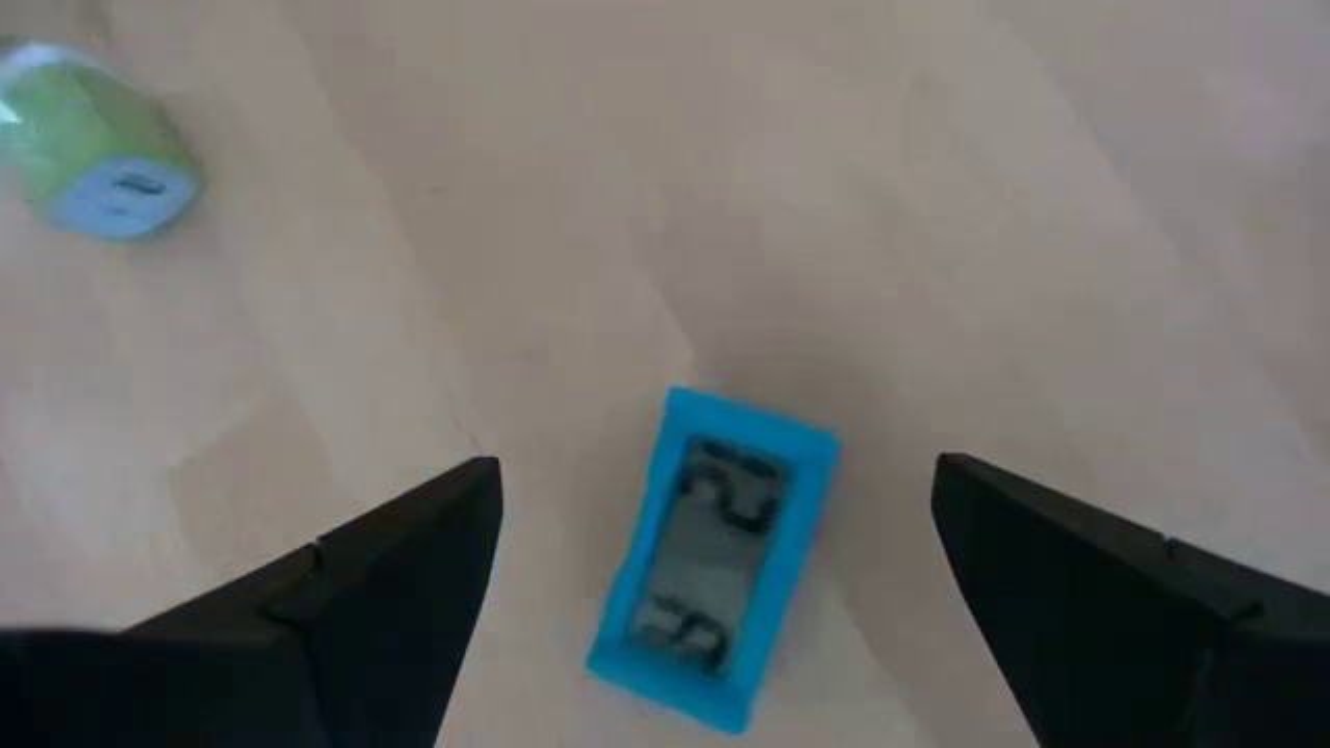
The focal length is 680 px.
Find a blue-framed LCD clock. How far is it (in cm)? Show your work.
Position in the image: (740, 468)
Edge pixels: (663, 704), (758, 409)
Apparent size = √((758 - 663)² + (704 - 409)²) = 310 px
Physical size ≈ 5.9 cm
Distance = focal length · physical size / apparent size = 680 · 5.9 / 310 = 12.9 cm
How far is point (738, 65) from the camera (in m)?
0.150
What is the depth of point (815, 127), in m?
0.146
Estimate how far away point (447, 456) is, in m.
0.162
